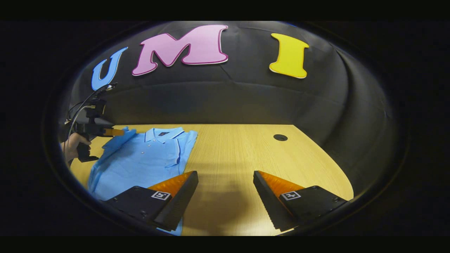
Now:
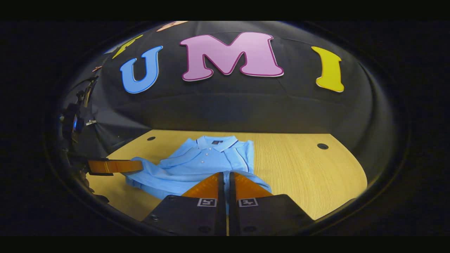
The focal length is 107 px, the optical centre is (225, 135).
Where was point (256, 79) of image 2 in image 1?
[197, 67]
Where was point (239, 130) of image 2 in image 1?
[189, 121]
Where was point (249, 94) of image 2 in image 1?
[190, 82]
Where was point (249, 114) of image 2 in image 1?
[192, 103]
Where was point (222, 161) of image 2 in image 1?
[160, 152]
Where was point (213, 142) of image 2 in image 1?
[160, 134]
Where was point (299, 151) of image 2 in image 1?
[250, 142]
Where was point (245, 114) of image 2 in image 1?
[188, 103]
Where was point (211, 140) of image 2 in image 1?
[159, 131]
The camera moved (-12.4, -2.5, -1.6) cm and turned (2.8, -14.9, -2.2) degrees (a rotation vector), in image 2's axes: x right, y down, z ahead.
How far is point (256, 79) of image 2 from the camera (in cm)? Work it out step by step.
In image 1: (197, 67)
Lens distortion: too large to triangulate
Depth by eye ≈ 32.4 cm
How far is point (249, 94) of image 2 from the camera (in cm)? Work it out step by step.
In image 1: (190, 82)
Lens distortion: too large to triangulate
Depth by eye ≈ 37.7 cm
